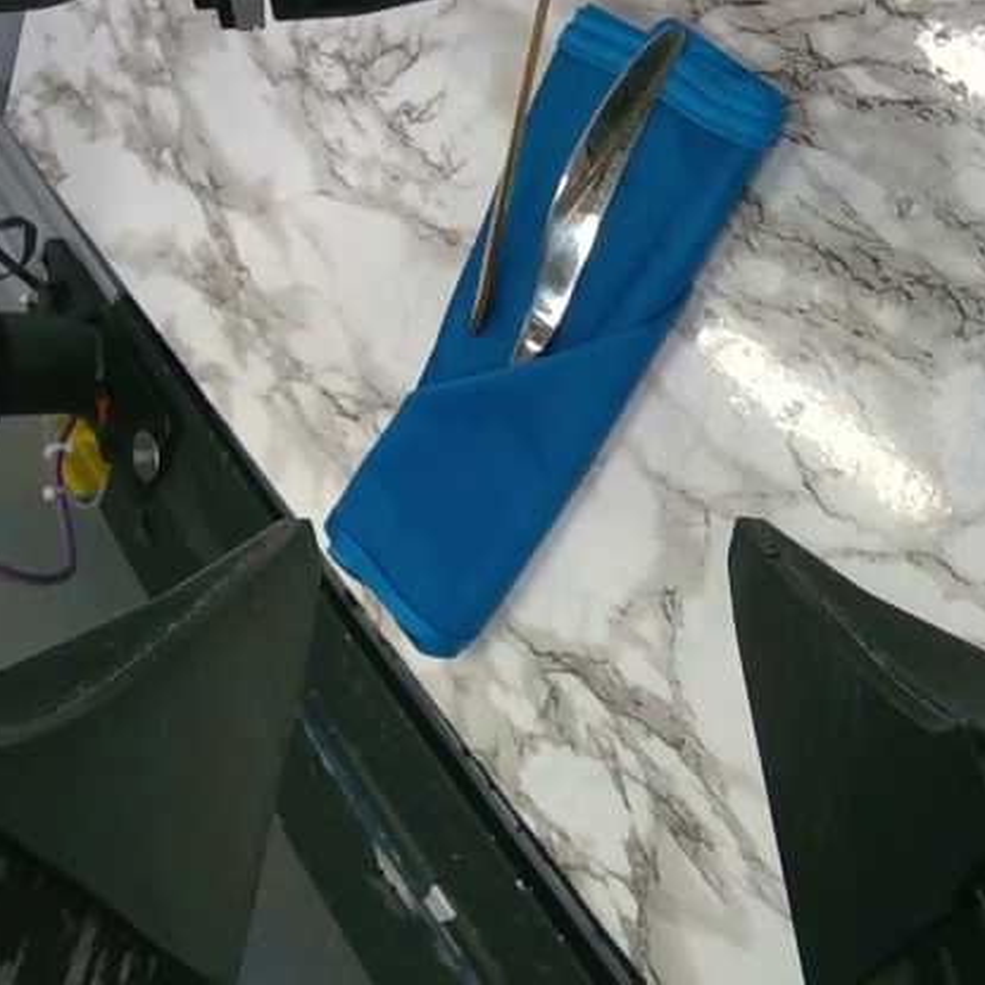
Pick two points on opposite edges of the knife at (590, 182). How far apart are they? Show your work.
True size ~ 12.4 cm
Endpoints: (513, 360), (656, 33)
Apparent size = sqrt((656 - 513)**2 + (360 - 33)**2) = 357 px
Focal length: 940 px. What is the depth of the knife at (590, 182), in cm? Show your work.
Distance from the camera = focal length * true size / apparent size = 940 * 12.4 / 357 = 32.6 cm
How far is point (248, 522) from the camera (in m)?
0.493
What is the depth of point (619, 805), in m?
0.346
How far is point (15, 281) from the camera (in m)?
0.661
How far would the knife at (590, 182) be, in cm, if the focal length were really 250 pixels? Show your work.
Distance from the camera = focal length * true size / apparent size = 250 * 12.4 / 357 = 8.7 cm
